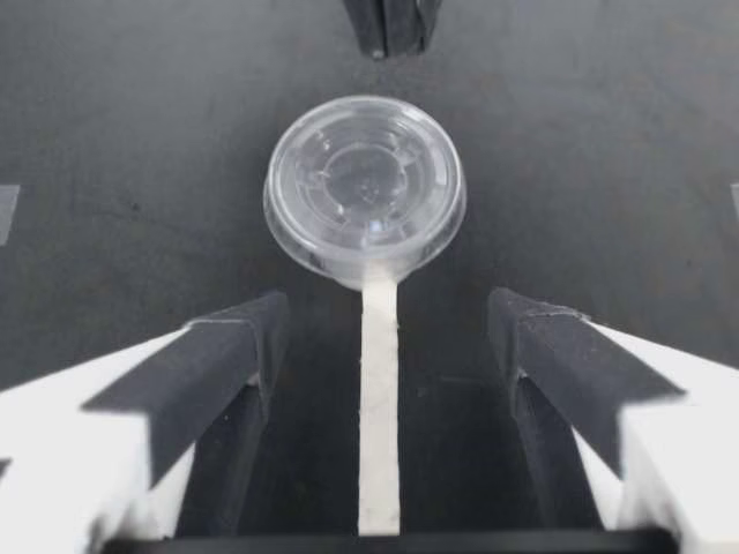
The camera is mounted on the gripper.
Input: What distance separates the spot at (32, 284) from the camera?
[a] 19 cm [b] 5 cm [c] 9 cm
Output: a
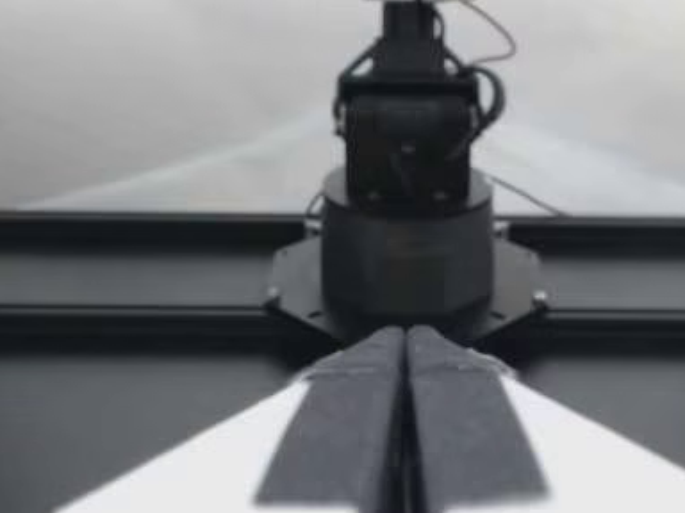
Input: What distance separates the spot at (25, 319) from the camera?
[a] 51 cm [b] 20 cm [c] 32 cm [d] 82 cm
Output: d
